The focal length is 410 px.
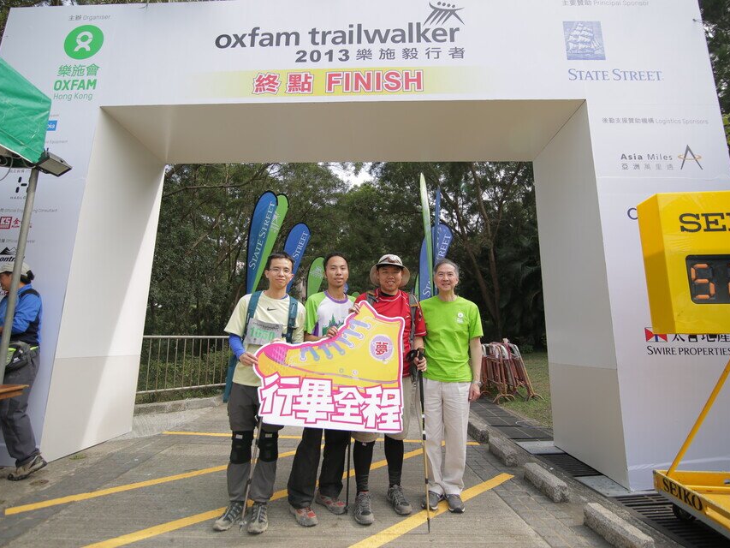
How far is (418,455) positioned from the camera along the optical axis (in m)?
4.64

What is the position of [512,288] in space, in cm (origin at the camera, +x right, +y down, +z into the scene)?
(667, 63, 1854)

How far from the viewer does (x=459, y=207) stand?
18.8 m

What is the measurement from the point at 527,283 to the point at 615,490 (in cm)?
1576

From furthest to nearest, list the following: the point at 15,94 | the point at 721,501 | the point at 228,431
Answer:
the point at 228,431, the point at 15,94, the point at 721,501

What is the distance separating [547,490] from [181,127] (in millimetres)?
5337

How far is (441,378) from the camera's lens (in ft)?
10.5

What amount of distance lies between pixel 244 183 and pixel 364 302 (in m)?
10.0

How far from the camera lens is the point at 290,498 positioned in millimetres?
3045

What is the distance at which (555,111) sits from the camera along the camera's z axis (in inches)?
173

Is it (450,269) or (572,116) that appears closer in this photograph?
(450,269)

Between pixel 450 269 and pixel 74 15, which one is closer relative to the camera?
pixel 450 269

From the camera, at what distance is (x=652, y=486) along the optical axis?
138 inches

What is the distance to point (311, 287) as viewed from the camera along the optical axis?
10.4m

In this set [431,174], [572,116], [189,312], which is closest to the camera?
[572,116]

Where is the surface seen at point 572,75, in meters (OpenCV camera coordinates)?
(2.16, -2.07, 4.26)

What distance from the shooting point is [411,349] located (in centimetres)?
320

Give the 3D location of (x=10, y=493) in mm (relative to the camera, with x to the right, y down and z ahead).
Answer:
(-2885, 1786, 3307)

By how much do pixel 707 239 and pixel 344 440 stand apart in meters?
2.98

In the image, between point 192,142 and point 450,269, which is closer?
point 450,269

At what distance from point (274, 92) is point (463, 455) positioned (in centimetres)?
401

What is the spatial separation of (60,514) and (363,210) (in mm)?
17242

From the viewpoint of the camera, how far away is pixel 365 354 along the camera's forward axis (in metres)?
2.94
